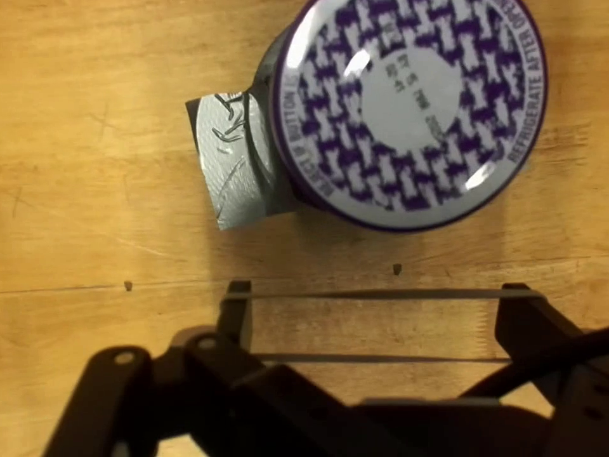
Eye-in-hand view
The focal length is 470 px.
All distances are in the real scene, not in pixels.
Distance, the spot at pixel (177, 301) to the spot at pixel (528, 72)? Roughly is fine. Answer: 212 millimeters
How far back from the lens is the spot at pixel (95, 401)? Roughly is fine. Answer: 92 millimeters
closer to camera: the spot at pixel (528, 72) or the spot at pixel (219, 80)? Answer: the spot at pixel (528, 72)
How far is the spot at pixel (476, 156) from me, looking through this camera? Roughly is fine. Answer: 108 millimeters
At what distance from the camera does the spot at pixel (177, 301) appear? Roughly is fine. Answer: 262 millimeters
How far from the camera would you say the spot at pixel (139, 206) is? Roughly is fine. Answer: 251 millimeters
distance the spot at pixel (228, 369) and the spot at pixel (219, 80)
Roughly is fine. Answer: 172 millimeters
